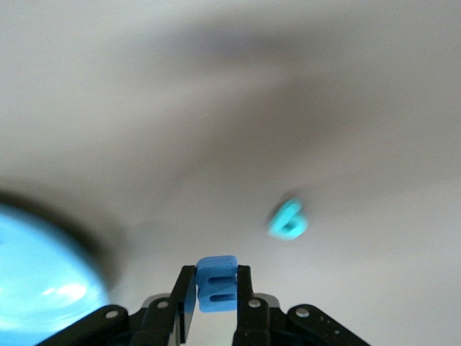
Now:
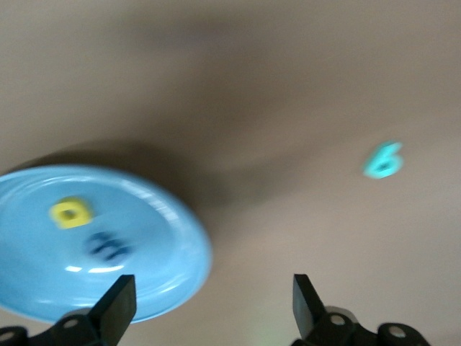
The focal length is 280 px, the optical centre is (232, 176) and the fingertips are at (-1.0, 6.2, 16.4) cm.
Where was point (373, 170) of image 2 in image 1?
[278, 230]
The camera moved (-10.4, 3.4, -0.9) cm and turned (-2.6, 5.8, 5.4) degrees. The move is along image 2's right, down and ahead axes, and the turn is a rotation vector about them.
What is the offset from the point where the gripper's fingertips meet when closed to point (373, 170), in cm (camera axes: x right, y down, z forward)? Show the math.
Match in image 1: (278, 230)
Lens distortion: small
With the camera's turn undone = (278, 230) rotated by (2.6, -5.8, -5.4) degrees = (253, 213)
Disparity in x = 253 - 373 = -120 px
Pixels from centre = 253 - 232 = 21 px
Depth = (focal length · move right - pixels from centre · move ahead) / disparity = (280 · (-10.4) - 21 · (-0.9)) / (-120) = (-2912 - (-18.9)) / (-120) = -2893.1 / (-120) = 24.1 cm
Right of the camera = (x - centre x) · depth / focal length = (373 - 232) · 24.1 / 280 = 12.1 cm
Down from the camera = (y - centre y) · depth / focal length = (170 - 176) · 24.1 / 280 = -0.5 cm
From the fingertips = (right, down, depth) - fingertips = (12.1, -0.5, 24.1) - (-1.0, 6.2, 16.4) = (13.1, -6.7, 7.7) cm
Between the fingers? no
